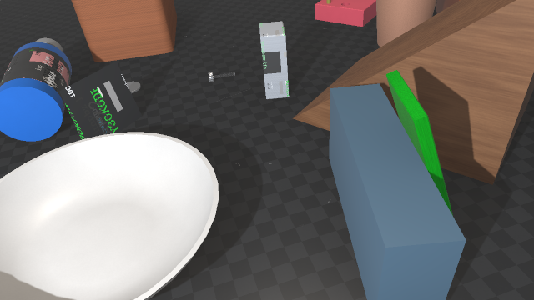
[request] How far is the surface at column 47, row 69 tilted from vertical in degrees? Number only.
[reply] 44
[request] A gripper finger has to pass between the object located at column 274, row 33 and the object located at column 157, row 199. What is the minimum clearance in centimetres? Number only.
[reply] 11.2
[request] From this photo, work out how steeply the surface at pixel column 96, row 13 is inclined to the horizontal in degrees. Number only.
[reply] 90
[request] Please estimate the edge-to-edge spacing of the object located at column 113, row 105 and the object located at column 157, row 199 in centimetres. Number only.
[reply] 3.7
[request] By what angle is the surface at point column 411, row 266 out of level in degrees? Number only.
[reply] 90
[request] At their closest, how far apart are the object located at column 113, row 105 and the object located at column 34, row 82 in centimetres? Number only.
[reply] 2.7
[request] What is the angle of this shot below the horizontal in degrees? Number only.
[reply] 38
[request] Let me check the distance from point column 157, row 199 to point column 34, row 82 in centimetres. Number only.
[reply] 15.5
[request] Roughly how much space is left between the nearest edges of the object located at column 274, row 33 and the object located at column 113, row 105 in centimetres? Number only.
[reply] 11.4
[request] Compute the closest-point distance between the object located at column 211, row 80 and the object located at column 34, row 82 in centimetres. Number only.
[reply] 13.1
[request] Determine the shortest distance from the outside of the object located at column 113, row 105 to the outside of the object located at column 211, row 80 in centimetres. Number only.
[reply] 7.7
